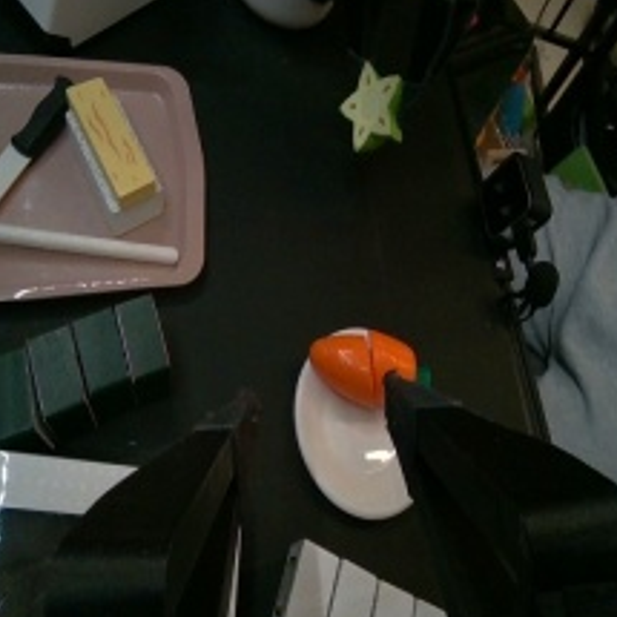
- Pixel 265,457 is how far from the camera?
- 30.5 cm
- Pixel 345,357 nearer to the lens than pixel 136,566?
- No
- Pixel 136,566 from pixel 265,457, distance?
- 24.0 cm
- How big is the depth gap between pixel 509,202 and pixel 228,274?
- 6.7 cm
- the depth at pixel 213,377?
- 31.4 cm
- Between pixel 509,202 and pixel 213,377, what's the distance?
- 28.9 cm
